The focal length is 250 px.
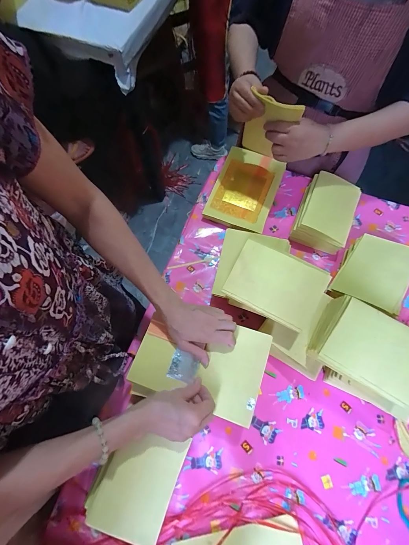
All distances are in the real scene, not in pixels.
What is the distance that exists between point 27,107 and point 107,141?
1.029 metres

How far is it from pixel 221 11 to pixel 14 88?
1.210 metres

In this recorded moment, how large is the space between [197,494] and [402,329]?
1.590 feet

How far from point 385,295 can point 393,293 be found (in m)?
0.014

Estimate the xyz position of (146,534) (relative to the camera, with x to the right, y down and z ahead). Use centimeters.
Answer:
(-8.9, 40.3, 38.9)

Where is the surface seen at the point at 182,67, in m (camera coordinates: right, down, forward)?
(-0.133, -1.226, 1.516)

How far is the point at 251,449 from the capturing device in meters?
0.511

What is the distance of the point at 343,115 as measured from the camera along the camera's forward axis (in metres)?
0.590

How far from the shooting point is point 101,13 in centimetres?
97.6

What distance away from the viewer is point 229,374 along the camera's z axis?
0.469 meters

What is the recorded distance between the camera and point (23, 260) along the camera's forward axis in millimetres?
213

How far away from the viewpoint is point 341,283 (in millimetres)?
583

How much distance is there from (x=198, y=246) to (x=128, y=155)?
78.2cm

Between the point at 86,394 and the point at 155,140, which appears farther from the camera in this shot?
the point at 155,140

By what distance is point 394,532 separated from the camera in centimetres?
46.9

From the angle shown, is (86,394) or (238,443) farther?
(238,443)

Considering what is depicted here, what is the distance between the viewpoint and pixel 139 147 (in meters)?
1.172

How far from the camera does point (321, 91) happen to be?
56.1cm

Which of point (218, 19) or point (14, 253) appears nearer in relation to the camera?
point (14, 253)

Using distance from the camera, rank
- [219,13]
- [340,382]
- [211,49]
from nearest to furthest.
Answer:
[340,382] < [219,13] < [211,49]

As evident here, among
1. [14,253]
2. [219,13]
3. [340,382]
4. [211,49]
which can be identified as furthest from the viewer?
[211,49]

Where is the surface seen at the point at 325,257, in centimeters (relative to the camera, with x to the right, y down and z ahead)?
(30.7, -3.7, 64.2)

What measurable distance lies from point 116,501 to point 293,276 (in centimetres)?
47.9
